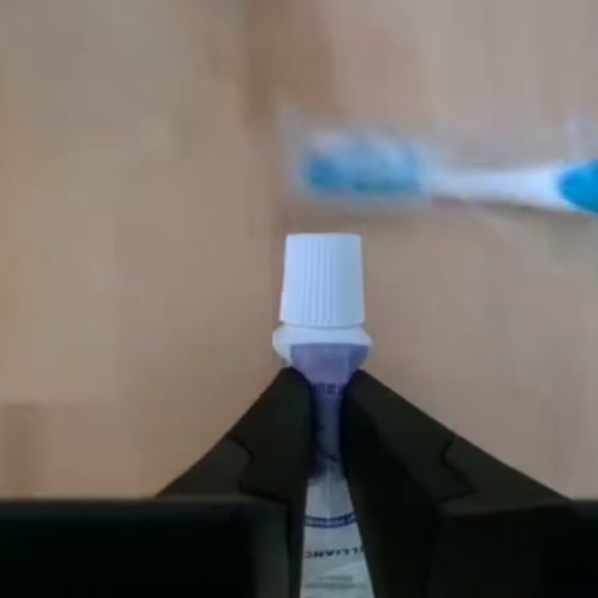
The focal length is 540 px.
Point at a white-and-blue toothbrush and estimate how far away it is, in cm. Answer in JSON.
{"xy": [362, 168], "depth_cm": 14.6}
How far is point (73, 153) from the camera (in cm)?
15.1
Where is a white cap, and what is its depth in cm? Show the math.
Location: (323, 298)
Opposite edges: (323, 235), (323, 328)
Span in the image = 328 - 235 = 93 px
Actual span ≈ 1.8 cm
Depth = focal length · actual span / span in the image = 540 · 1.8 / 93 = 10.5 cm
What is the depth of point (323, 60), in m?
0.15
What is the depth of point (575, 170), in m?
0.13
